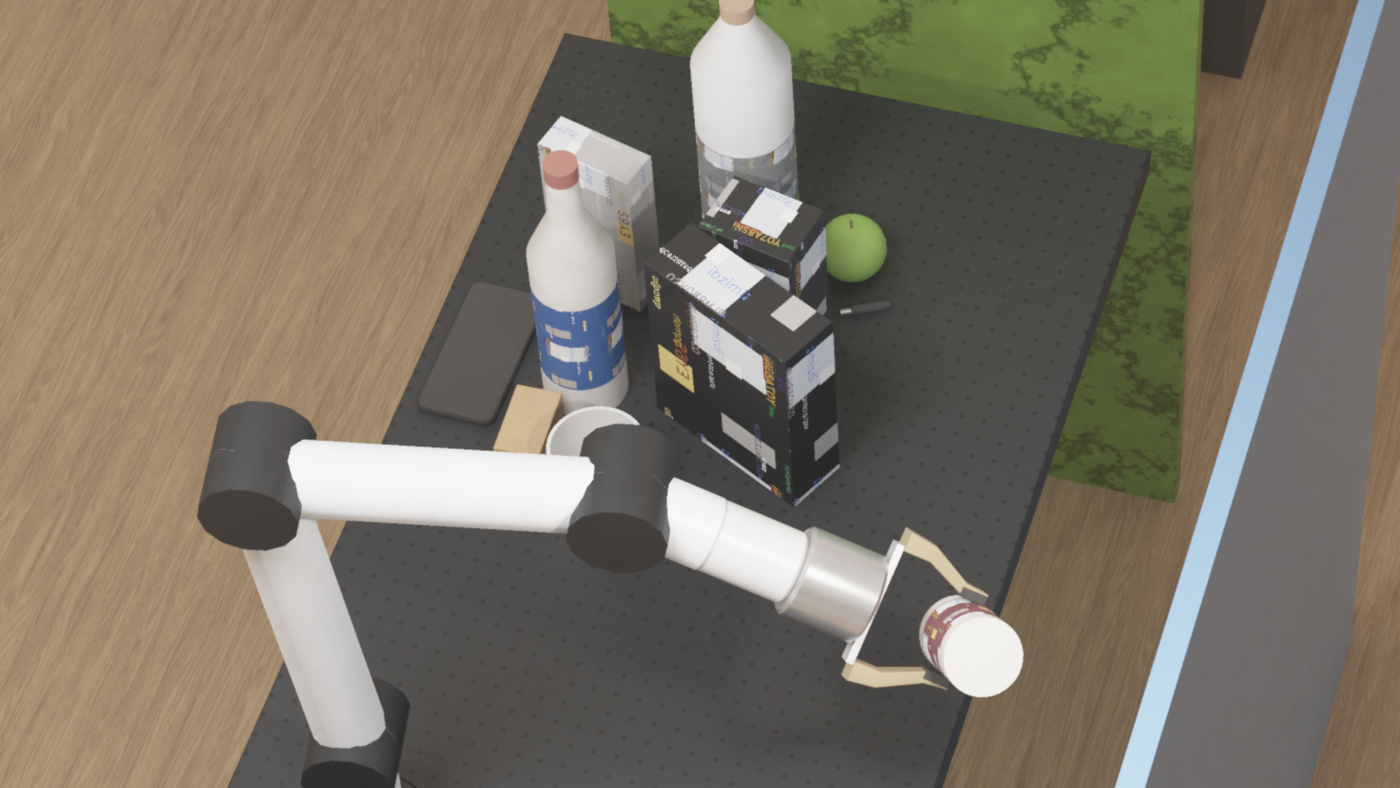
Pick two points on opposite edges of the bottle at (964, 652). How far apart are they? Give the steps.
True size: about 5.8 cm
Endpoints: (943, 674), (998, 618)
Apparent size = sqrt((998 - 943)^2 + (674 - 618)^2) = 78 px
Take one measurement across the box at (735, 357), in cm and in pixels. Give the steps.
True size: about 20.5 cm
Endpoints: (646, 293), (837, 432)
Apparent size = sqrt((837 - 646)^2 + (432 - 293)^2) = 236 px
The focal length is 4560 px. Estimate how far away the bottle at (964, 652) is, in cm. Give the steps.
Distance = focal length * true size / apparent size = 4560 * 5.8 / 78 = 339.1 cm
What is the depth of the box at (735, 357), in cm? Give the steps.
Distance = focal length * true size / apparent size = 4560 * 20.5 / 236 = 396.1 cm
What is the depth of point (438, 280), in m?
5.080
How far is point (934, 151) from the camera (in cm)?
420.6
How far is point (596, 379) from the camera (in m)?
3.996
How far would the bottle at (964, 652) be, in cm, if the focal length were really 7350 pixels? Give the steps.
Distance = focal length * true size / apparent size = 7350 * 5.8 / 78 = 546.5 cm
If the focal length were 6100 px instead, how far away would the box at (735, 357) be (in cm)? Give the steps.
Distance = focal length * true size / apparent size = 6100 * 20.5 / 236 = 529.9 cm
